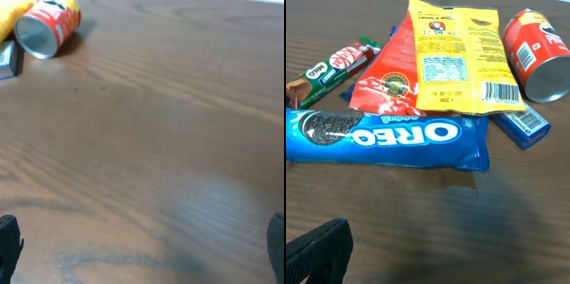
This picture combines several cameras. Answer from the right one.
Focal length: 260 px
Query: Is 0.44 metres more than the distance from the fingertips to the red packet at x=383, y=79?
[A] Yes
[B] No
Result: [A]
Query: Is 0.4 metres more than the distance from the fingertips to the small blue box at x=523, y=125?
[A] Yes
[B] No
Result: [A]
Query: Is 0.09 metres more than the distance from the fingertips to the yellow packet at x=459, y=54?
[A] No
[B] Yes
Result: [A]
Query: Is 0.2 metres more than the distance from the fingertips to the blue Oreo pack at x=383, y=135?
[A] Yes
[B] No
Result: [A]
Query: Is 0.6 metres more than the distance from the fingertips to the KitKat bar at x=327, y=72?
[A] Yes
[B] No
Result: [A]
